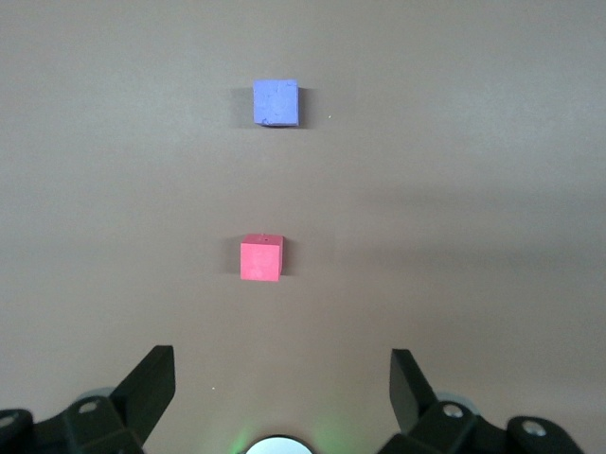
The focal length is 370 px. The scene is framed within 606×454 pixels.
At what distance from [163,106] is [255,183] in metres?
0.186

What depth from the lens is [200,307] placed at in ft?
2.131

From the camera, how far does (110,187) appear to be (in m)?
0.605

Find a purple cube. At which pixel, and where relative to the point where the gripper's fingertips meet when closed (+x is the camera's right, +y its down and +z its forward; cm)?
[276, 102], offset (-3.2, -24.3, 35.0)

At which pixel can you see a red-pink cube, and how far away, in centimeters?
[261, 258], 56.4 centimeters

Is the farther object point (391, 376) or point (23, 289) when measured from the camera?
point (23, 289)

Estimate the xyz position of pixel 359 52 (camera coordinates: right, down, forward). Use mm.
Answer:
(81, -270, 552)

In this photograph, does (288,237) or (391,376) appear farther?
(288,237)

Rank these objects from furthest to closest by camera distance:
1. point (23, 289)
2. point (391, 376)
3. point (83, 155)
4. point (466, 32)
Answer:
point (23, 289), point (83, 155), point (466, 32), point (391, 376)

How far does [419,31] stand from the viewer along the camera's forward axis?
54.4 cm

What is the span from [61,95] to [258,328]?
1.641ft

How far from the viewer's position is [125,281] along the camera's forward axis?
0.642 meters

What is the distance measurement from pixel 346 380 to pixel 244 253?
0.315m

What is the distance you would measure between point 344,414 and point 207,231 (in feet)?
1.402

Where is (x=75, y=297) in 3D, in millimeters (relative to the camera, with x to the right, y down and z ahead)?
(-412, 119, 650)

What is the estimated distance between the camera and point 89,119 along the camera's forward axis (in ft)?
1.907

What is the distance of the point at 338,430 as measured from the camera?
0.699m

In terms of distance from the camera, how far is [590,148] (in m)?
0.576

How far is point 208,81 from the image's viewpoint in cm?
56.5
